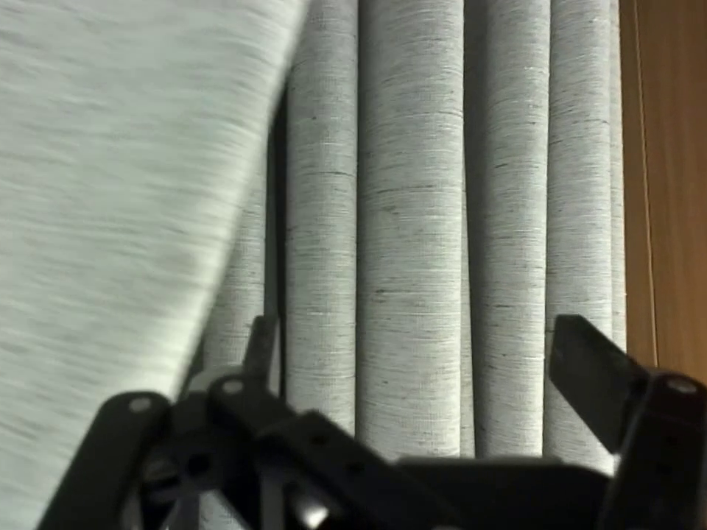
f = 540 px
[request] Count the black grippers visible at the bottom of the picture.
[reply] There is one black gripper.
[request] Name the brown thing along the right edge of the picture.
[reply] a wooden panel
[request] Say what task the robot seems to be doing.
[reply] moving a curtain
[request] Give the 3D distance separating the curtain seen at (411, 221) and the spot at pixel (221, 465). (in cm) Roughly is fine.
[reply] 36 centimeters
